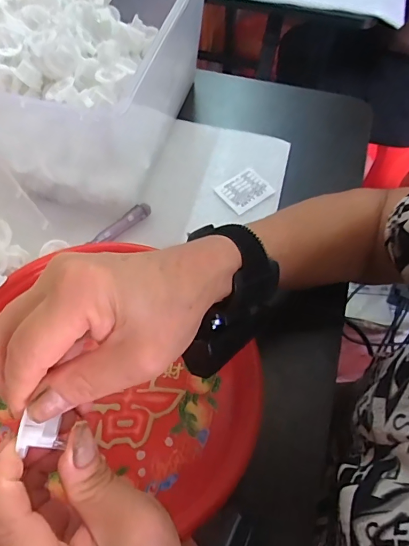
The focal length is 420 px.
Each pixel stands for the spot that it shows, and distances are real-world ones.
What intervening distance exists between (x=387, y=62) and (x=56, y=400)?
0.85 m

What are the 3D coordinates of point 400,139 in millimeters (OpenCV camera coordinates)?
(400, -272, 847)

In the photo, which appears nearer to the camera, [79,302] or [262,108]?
[79,302]

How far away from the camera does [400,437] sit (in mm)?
264

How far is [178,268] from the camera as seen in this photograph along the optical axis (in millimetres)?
205

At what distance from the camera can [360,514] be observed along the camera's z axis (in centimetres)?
25.2

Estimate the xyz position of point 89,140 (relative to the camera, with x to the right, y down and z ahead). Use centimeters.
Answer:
(-11.0, -12.7, 39.8)

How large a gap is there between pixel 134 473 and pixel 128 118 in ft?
1.11

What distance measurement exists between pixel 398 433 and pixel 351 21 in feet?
1.96

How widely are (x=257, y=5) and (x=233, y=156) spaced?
347mm

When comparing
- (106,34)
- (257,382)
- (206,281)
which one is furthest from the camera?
(106,34)

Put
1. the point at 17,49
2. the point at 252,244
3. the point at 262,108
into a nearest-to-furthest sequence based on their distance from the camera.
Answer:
the point at 252,244
the point at 17,49
the point at 262,108

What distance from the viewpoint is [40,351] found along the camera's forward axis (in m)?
0.18

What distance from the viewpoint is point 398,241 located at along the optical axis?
30.5cm

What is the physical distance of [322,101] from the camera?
0.52 meters

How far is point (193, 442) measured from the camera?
1.042 ft

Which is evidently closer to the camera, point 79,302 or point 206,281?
point 79,302

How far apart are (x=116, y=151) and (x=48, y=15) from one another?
0.16m

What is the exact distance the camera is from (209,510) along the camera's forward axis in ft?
0.91

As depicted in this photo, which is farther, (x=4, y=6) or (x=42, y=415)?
(x=4, y=6)

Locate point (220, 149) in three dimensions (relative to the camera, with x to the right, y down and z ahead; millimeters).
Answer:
(18, -138, 468)

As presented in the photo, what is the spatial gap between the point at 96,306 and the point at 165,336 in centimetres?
3.5

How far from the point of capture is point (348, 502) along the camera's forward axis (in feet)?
0.88
